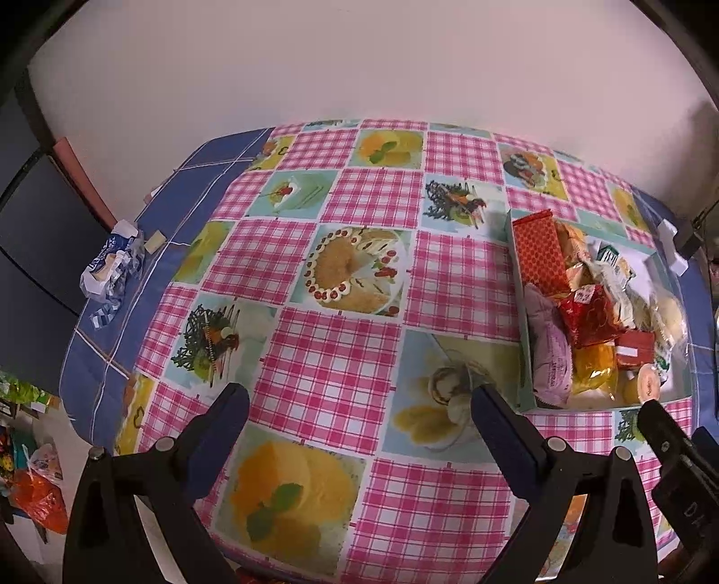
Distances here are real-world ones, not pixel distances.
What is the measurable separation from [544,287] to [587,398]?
0.125 metres

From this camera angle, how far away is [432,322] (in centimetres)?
25.9

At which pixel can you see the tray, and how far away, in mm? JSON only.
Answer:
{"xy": [521, 360], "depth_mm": 221}

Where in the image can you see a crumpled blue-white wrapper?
[110, 265]

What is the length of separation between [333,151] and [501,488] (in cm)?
51.8

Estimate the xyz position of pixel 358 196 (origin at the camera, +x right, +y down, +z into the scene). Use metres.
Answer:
(0.001, -0.153, 0.355)

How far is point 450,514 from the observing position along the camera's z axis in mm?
167

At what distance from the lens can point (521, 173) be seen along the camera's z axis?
0.351 meters

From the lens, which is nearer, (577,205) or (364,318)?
(364,318)

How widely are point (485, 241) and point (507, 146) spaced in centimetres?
25.0

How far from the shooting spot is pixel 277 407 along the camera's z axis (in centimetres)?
23.3

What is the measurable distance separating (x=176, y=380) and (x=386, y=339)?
23.5 centimetres

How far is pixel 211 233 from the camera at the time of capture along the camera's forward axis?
0.359 metres

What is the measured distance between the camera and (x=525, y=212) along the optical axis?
0.278 meters

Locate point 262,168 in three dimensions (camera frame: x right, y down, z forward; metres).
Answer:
(-0.173, -0.252, 0.431)

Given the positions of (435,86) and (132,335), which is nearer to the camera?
(132,335)

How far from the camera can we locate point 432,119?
1.400 ft

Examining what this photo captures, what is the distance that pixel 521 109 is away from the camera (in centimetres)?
34.2
